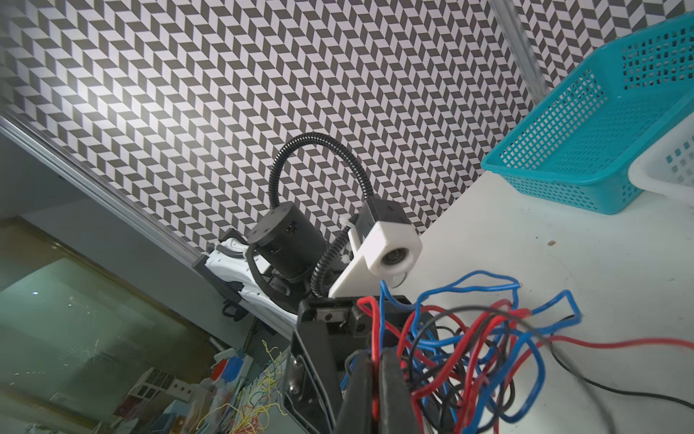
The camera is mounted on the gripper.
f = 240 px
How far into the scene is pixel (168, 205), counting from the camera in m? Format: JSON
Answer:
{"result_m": 0.643}
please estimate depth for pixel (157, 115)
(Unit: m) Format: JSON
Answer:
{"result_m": 0.572}
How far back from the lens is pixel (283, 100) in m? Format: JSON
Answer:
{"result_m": 0.612}
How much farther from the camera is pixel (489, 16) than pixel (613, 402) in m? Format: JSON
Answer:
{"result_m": 0.378}
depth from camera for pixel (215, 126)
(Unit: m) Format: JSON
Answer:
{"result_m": 0.605}
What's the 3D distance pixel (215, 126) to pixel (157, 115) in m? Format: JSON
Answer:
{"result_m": 0.122}
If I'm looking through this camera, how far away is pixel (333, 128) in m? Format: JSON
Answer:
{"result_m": 0.656}
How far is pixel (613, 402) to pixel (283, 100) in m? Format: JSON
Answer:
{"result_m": 0.752}
